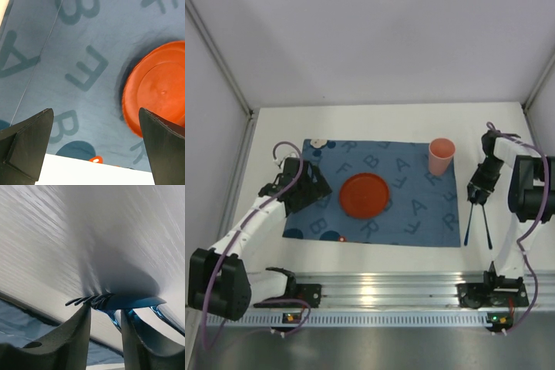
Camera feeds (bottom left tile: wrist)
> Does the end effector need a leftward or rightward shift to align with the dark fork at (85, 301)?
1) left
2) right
1
